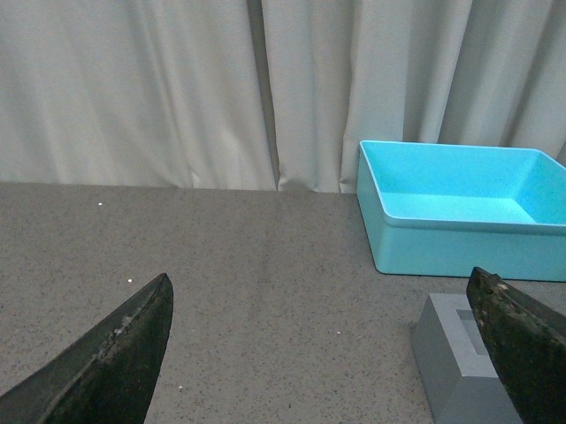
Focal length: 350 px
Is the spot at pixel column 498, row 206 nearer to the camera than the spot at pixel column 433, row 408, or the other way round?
spot at pixel column 433, row 408
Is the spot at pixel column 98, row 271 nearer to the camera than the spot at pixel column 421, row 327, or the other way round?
spot at pixel column 421, row 327
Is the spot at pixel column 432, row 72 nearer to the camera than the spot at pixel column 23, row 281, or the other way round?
spot at pixel column 23, row 281
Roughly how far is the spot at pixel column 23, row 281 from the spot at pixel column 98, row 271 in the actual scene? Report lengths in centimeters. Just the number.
9.3
